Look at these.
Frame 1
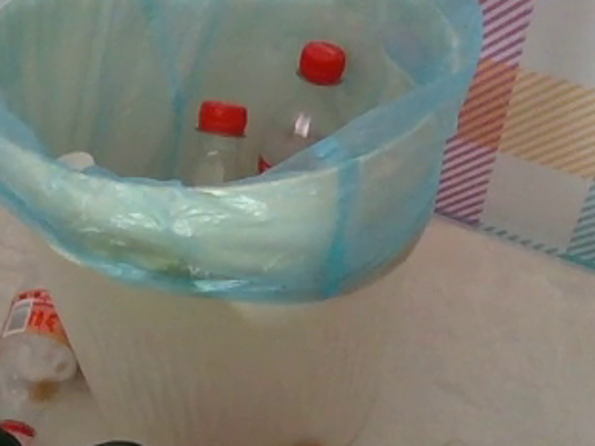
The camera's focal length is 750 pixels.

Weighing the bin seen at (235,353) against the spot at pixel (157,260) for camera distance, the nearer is the spot at pixel (157,260).
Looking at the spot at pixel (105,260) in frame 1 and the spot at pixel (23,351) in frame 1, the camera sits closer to the spot at pixel (105,260) in frame 1.
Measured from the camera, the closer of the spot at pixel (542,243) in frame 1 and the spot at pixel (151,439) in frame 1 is the spot at pixel (151,439) in frame 1.
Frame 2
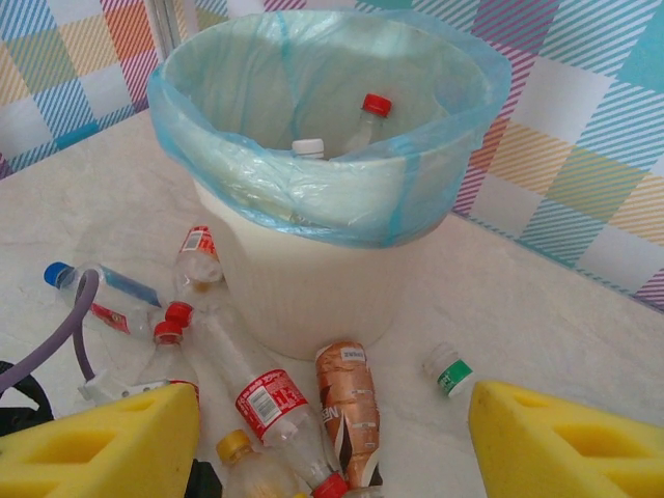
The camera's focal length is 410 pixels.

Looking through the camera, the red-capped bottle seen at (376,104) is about 438 mm away.
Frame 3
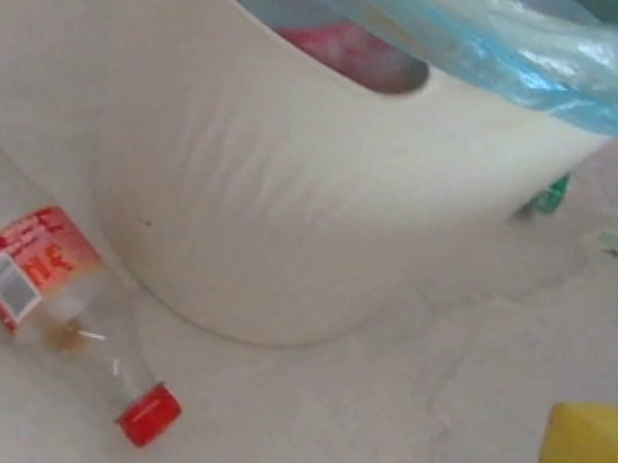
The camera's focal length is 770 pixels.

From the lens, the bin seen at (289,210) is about 330 mm away.
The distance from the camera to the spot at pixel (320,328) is 456 mm.
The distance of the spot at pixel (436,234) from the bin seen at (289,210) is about 68 mm.
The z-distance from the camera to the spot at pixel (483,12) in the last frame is 215 mm.
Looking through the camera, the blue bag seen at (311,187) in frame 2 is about 253 mm away.
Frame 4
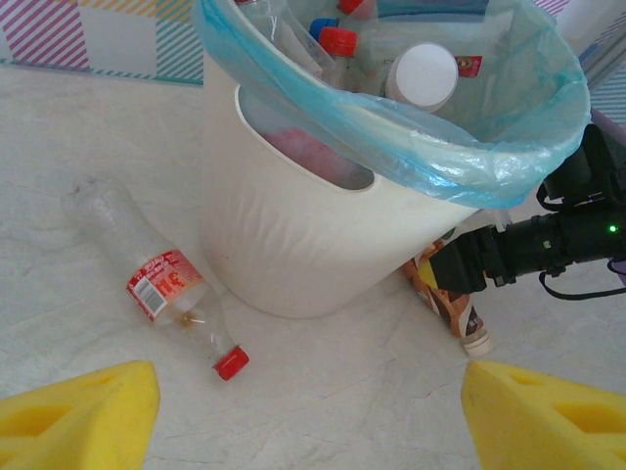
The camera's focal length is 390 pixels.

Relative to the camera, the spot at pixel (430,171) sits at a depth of 179 mm.
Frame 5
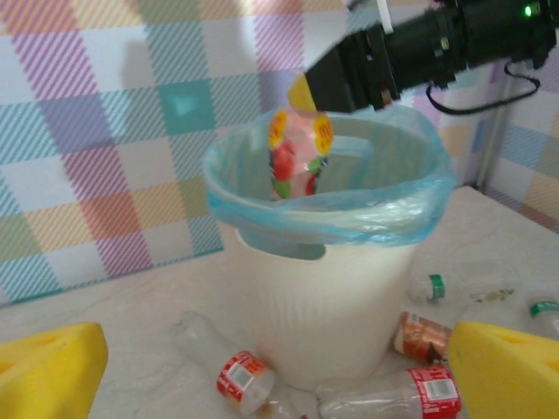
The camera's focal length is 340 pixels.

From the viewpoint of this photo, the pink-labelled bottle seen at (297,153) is 343 mm away.
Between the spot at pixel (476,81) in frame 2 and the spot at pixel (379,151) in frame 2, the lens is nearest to the spot at pixel (379,151) in frame 2.
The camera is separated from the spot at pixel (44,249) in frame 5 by 623 mm.
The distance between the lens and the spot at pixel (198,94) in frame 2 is 379 mm.
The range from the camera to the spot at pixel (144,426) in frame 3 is 385 mm.
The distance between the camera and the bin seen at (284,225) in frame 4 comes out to 266 mm.
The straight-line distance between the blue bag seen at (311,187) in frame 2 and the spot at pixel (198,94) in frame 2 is 199 mm.
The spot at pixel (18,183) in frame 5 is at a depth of 556 mm.
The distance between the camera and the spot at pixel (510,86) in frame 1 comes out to 654 mm.
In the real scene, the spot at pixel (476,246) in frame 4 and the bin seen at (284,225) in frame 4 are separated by 236 mm, point to point.
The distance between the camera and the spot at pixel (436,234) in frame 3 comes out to 350 mm.
